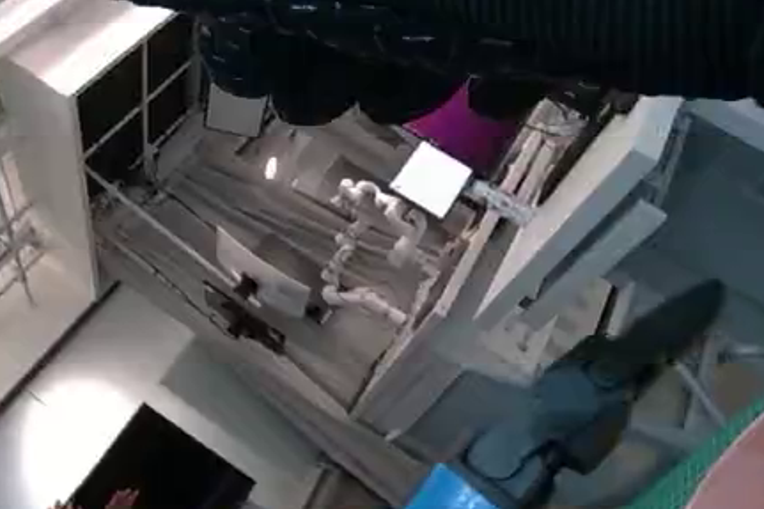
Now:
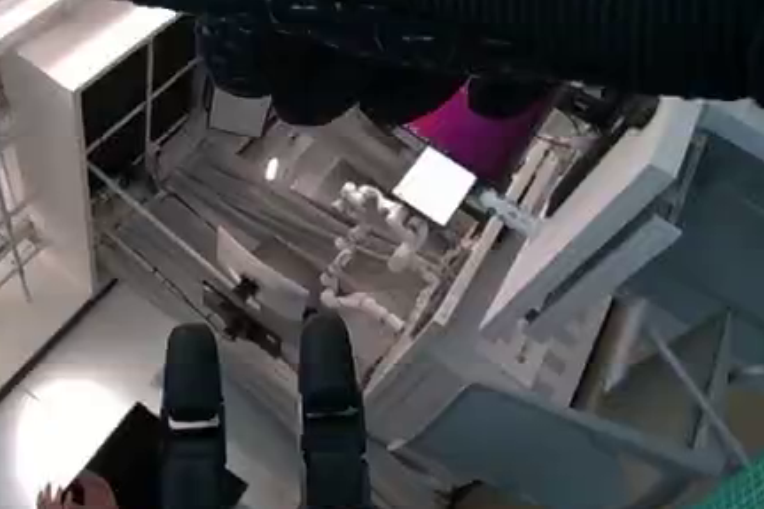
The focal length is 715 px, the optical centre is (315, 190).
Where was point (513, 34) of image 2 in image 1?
on the gripper
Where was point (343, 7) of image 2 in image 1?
on the gripper
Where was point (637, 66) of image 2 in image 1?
on the gripper
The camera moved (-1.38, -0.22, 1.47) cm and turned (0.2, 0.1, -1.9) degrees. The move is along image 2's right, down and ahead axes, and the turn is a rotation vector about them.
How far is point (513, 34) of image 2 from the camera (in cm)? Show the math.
In image 1: it moves with the camera, so can't triangulate
Depth by eye ≈ 6.5 cm
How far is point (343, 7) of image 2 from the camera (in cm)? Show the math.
In image 1: it moves with the camera, so can't triangulate
Depth by eye ≈ 7.0 cm
